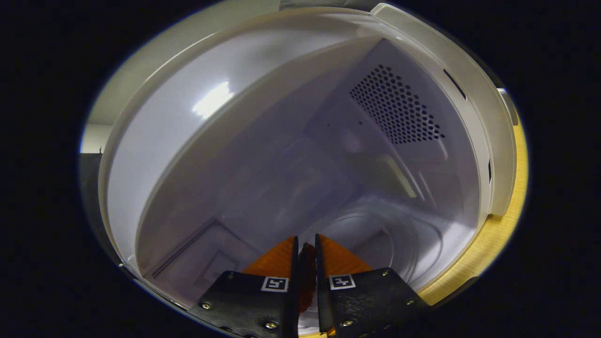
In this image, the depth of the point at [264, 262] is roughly 9.2 cm.
